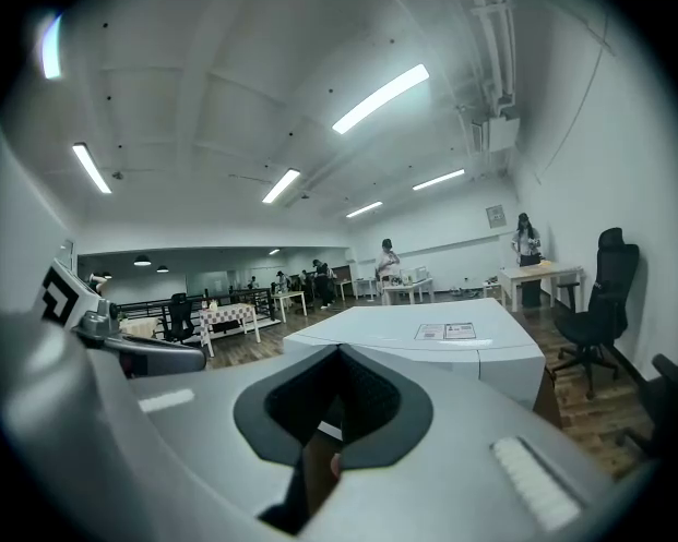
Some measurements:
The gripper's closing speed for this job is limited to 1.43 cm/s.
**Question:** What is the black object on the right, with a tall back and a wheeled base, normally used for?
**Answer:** It is an office chair, which is normally used for sitting at a desk or table.

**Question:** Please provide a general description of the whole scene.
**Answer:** The photo shows a large, white-walled room with several people standing near tables in the background. A gripper with dark jaws fills the foreground, and a white surface bearing a printed sheet or label lies just beyond it. Long bright lights hang overhead.

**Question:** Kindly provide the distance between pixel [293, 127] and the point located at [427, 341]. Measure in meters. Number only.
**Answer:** 3.36

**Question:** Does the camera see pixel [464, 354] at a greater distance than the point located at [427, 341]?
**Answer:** No

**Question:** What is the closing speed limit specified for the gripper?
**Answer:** 1.43 cm/s

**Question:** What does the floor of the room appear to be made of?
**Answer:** The floor appears to be made of wood or a wood-effect material.

